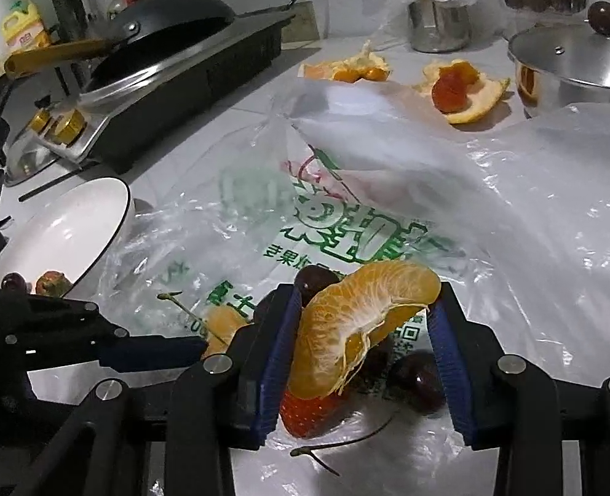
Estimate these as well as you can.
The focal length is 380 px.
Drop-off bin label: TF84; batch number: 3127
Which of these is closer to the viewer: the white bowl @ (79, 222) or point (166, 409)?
point (166, 409)
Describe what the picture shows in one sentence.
A black gripper holds a piece of citrus above a clear plastic bag with cherries and a strawberry on a kitchen counter, with a wok, a pot and a white dish nearby.
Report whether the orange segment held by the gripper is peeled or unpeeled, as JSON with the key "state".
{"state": "peeled"}
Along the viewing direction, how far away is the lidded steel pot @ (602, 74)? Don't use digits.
nineteen centimetres
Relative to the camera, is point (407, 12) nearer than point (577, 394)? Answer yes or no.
no
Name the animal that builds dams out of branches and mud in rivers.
The beaver
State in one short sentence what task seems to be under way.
A gripper is picking up pieces of fruit from a plastic bag.
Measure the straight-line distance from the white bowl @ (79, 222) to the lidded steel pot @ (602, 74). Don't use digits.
forty-nine centimetres
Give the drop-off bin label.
TF84
